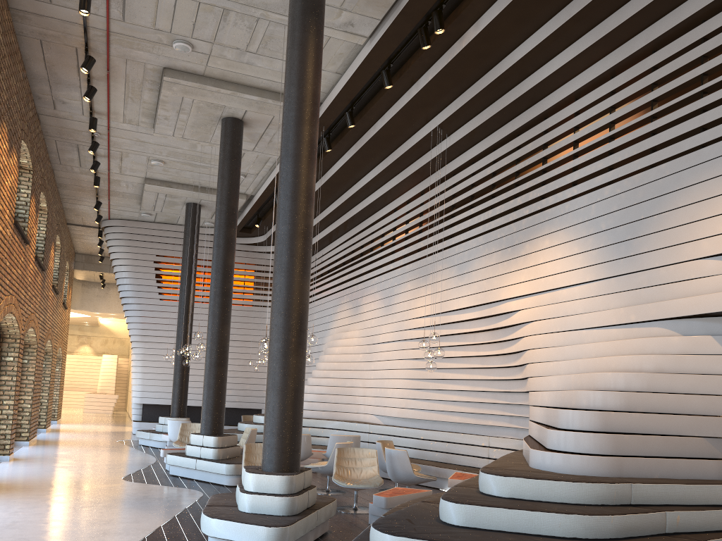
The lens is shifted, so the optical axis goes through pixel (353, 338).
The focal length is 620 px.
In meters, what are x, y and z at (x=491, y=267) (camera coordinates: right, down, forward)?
(1.99, -1.01, 8.95)

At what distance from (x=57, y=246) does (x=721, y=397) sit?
1683cm

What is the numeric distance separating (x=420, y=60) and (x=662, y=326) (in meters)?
4.73

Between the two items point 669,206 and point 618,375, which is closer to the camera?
point 618,375

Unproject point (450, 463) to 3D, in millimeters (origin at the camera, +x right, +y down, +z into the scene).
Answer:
(1638, 2145, 10559)

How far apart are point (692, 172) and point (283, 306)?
4.09m

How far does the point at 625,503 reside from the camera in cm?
471

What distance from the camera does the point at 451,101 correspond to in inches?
355

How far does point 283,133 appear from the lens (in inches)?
245

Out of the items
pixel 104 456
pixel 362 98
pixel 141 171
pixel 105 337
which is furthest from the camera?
pixel 105 337

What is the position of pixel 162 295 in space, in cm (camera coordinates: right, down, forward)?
(-556, -123, 1808)

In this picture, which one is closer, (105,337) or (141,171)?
(141,171)

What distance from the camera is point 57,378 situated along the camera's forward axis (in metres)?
20.9

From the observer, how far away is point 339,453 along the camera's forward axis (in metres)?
8.22

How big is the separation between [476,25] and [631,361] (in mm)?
4333

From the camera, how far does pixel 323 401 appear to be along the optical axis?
13.5 metres

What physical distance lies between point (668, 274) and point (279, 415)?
4.01m

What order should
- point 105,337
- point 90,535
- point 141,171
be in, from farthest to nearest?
1. point 105,337
2. point 141,171
3. point 90,535

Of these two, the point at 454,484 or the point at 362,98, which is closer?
the point at 454,484

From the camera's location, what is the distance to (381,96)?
9.35 metres

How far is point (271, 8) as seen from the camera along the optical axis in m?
7.40

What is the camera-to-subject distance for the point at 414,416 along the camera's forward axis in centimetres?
1122

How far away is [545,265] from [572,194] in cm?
91
